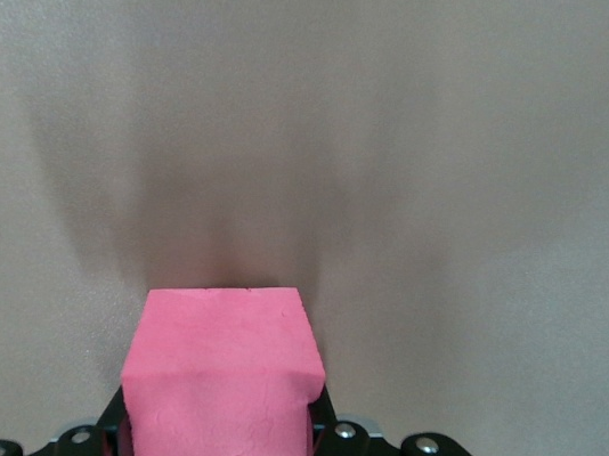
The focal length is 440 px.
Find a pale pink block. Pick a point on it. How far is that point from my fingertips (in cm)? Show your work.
Where the fingertips would meet: pixel (224, 390), depth ≈ 16.4 cm
Pale pink block: pixel (224, 373), depth ≈ 12.9 cm
Forward = object depth − fingertip depth = 12.9 − 16.4 = -3.5 cm
Right of the fingertips ≈ 0.2 cm
Down from the fingertips ≈ -1.8 cm
Total distance = √(forward² + right² + down²) = √((-3.5)² + 0.2² + (-1.8)²) = 3.9 cm
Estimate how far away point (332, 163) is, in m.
0.169
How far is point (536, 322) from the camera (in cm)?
20.5
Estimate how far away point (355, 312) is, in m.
0.189
